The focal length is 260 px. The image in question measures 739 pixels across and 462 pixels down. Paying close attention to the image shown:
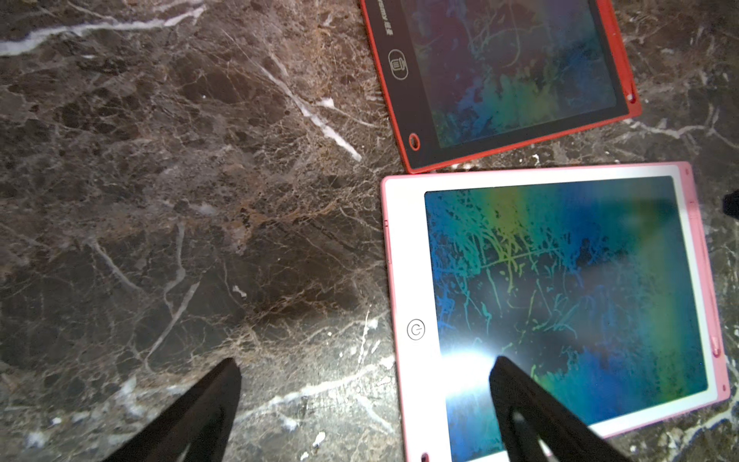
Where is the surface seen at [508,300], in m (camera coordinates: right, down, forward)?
(0.099, 0.049, 0.178)

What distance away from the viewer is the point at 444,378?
0.541ft

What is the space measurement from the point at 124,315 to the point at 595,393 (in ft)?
1.007

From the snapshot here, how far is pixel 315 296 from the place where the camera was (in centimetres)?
16.0

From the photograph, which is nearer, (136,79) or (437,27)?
(136,79)

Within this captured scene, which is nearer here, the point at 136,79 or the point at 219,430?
the point at 219,430

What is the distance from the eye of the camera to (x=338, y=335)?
0.160 m

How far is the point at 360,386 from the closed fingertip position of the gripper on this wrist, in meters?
0.077

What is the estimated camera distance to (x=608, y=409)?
186 mm

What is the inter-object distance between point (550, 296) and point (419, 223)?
0.109 m

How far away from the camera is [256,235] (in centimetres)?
15.7

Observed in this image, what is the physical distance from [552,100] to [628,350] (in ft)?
0.615

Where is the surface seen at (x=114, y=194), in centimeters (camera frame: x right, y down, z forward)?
(-14.0, -1.6, 14.4)

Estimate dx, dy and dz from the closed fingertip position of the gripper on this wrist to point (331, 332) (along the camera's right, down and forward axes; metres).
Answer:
(-0.020, 0.012, 0.064)

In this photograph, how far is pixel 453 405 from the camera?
164mm

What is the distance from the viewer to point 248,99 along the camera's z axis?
162 mm

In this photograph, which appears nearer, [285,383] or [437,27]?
[285,383]

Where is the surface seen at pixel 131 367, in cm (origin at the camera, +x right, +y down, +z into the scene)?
(-12.5, 7.2, 13.9)

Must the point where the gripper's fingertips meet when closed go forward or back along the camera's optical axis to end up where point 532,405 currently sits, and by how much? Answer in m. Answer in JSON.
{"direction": "back", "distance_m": 0.023}

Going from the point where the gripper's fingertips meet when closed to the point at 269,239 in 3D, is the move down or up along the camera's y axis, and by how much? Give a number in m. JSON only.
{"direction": "up", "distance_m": 0.043}

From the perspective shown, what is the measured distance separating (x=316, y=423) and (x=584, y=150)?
0.272 metres

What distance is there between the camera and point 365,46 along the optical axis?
0.593 ft

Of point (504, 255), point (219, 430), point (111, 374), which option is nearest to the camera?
point (219, 430)

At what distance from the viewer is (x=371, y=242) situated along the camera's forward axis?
0.170 m

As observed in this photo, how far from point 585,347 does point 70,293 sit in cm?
32.3

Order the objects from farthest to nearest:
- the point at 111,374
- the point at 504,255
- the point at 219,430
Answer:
the point at 504,255
the point at 111,374
the point at 219,430

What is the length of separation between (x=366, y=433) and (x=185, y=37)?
0.252 m
